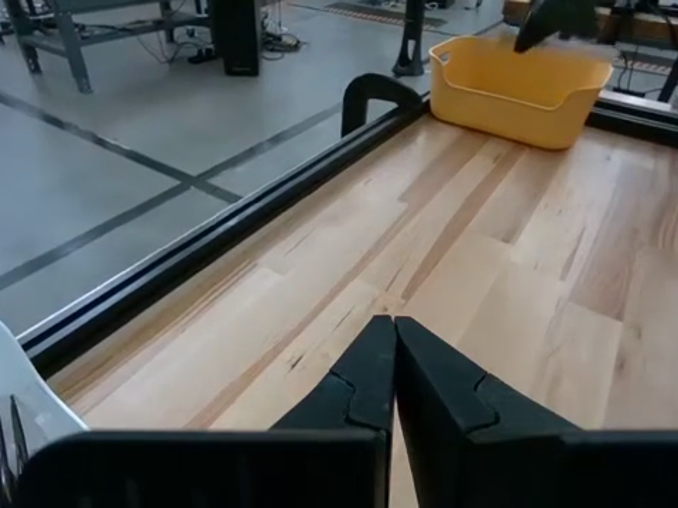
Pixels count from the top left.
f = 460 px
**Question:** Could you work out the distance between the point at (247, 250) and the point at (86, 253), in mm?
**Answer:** 1648 mm

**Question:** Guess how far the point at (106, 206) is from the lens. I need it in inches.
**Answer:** 79.3 in

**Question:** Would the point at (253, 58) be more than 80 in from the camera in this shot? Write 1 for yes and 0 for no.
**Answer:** 1

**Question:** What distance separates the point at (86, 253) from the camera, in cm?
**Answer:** 175.4 cm

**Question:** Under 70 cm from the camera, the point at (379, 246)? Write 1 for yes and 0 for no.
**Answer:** 1

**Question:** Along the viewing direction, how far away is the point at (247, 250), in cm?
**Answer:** 36.1 cm

